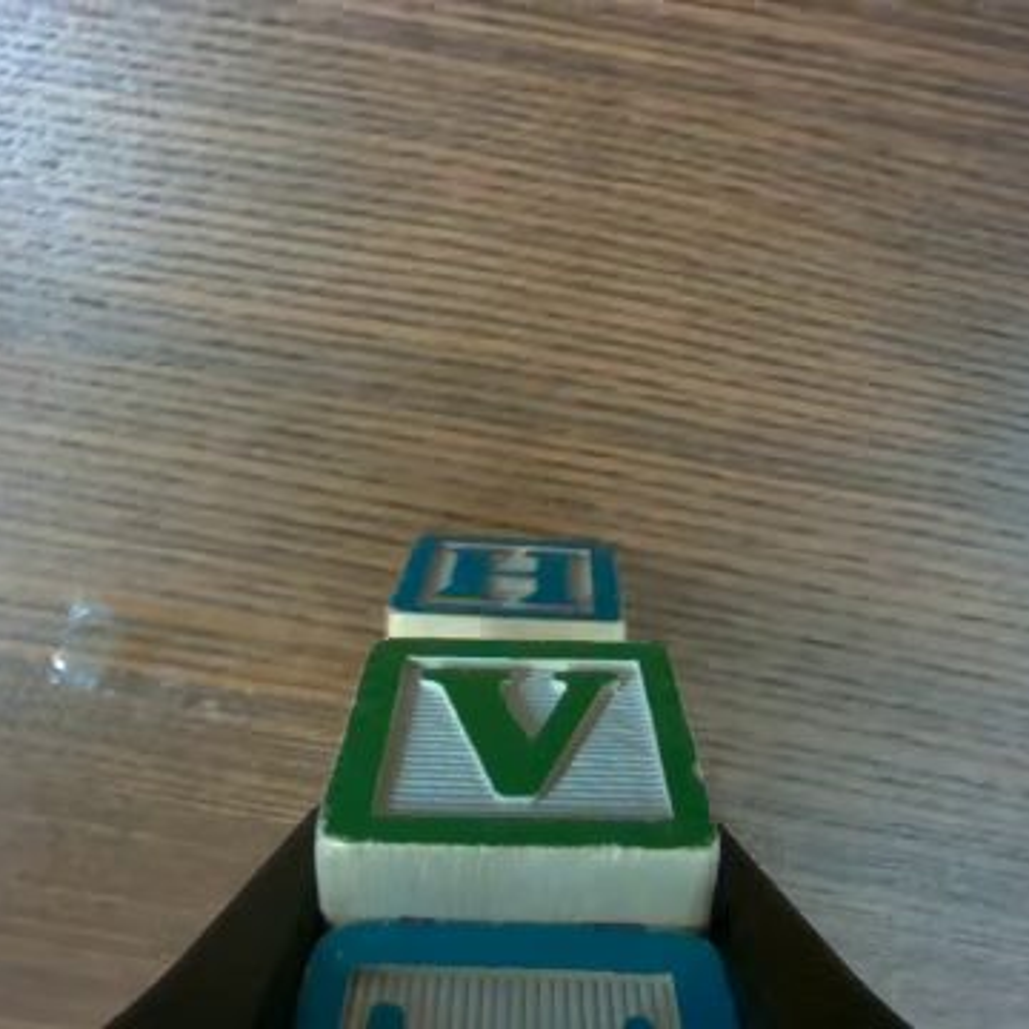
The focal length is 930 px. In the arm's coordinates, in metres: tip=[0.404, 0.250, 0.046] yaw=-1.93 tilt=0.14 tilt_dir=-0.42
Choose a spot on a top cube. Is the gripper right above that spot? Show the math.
Top cube: pixel (490, 587)
Going straight down, the gripper lands at: (515, 631)
Error right in the image ≈ -0.003 m
Error up in the image ≈ 0.019 m
Image right, in the arm's axes = (cos(yaw), sin(yaw)) = (cos(-1.93), sin(-1.93)) = (-0.352, -0.936)
Image up, in the arm's axes = (-sin(yaw), cos(yaw)) = (0.936, -0.352)
Move = error right * image right + error up * image up = -0.003 * (-0.352, -0.936) + 0.019 * (0.936, -0.352) = (0.019, -0.004) m
Goal = tip + move = (0.404, 0.250) + (0.019, -0.004) = (0.423, 0.246) m
Length of the move = sqrt(0.019^2 + (-0.004)^2) = 0.019 m
Lined up (within 0.02 m)? 0.019 < 0.02, so yes
